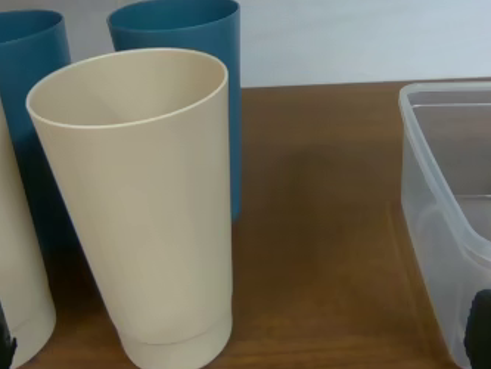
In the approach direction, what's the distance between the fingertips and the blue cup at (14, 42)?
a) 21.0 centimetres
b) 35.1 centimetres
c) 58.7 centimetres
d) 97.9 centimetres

a

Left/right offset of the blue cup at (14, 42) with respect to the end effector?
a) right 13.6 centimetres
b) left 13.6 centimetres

b

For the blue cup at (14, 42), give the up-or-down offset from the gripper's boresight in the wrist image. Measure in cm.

Up 0.5 centimetres.

